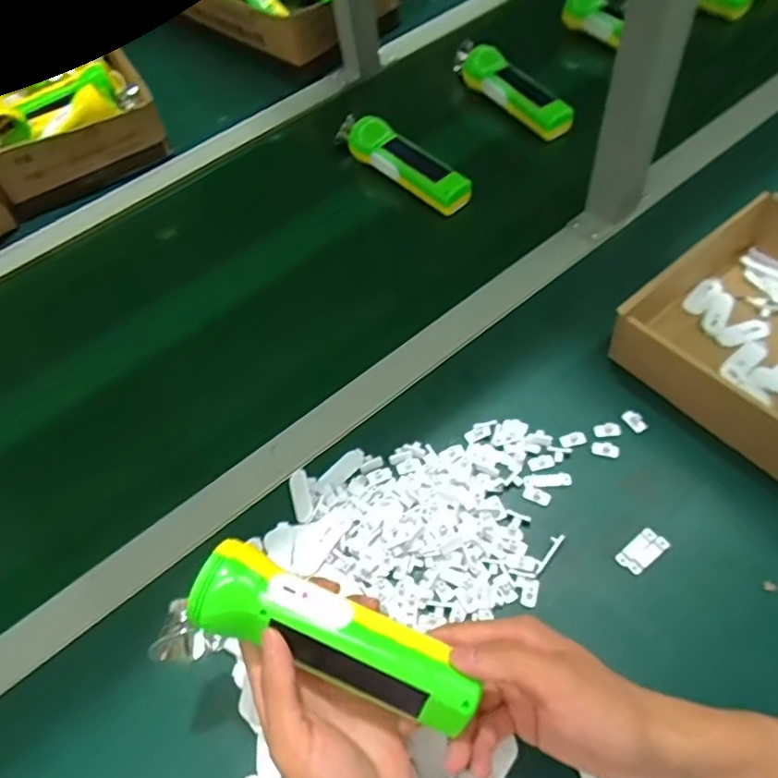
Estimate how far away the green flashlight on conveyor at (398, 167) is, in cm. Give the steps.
Edges: (344, 122), (465, 206)
True size ~ 17.1 cm
Size in pixels = sqrt((465 - 344)**2 + (206 - 122)**2) = 147 px
Focal length ~ 590 px
Depth = focal length * true size / size in pixels = 590 * 17.1 / 147 = 68.6 cm
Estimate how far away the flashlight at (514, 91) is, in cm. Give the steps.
Edges: (458, 49), (566, 133)
True size ~ 17.1 cm
Size in pixels = sqrt((566 - 458)**2 + (133 - 49)**2) = 137 px
Depth = focal length * true size / size in pixels = 590 * 17.1 / 137 = 73.6 cm
